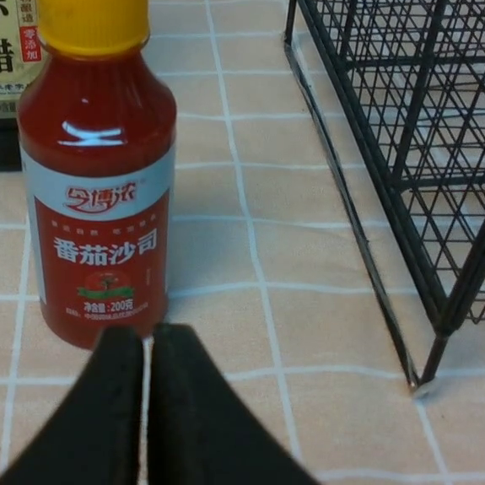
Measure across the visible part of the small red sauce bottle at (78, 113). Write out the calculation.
True span: about 4.6 cm
Edge pixels: (18, 113), (176, 113)
Span in the image = 176 - 18 = 158 px
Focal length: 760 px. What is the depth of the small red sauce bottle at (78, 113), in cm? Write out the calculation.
Depth = focal length * true span / span in the image = 760 * 4.6 / 158 = 22.1 cm
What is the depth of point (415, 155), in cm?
36.3
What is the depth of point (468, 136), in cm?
38.0
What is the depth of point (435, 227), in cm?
31.5
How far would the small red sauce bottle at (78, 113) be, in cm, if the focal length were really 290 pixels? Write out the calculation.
Depth = focal length * true span / span in the image = 290 * 4.6 / 158 = 8.4 cm
